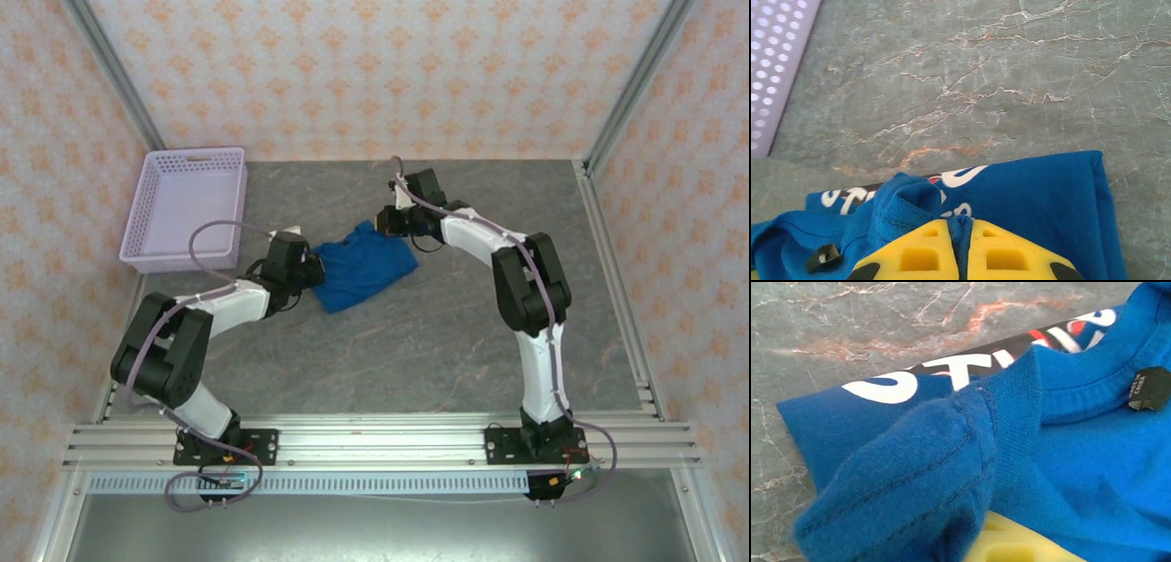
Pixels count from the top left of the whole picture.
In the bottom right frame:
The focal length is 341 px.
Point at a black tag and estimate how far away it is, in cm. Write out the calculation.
Pixel: (1152, 385)
Edge pixels: (1145, 411), (1161, 368)
Span in the image = √((1161 - 1145)² + (411 - 368)²) = 46 px
Real span ≈ 1.6 cm
Distance = focal length · real span / span in the image = 341 · 1.6 / 46 = 11.9 cm
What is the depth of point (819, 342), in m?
0.146
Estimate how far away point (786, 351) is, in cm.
14.0
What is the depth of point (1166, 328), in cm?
13.1
